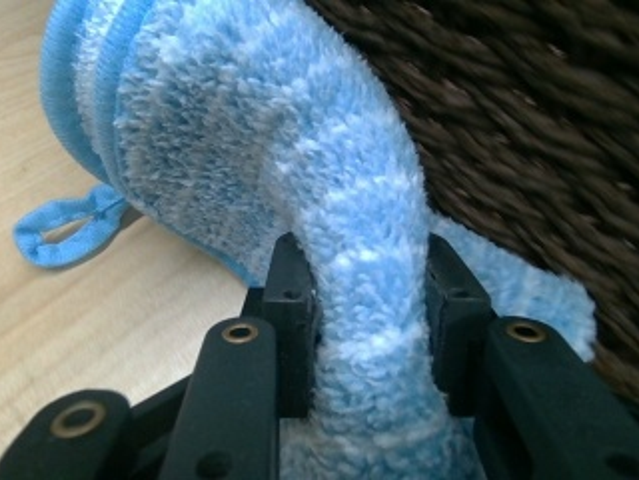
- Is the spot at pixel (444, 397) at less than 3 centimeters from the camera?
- Nope.
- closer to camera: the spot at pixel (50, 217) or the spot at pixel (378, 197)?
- The spot at pixel (378, 197).
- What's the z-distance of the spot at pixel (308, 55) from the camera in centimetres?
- 8.3 centimeters.
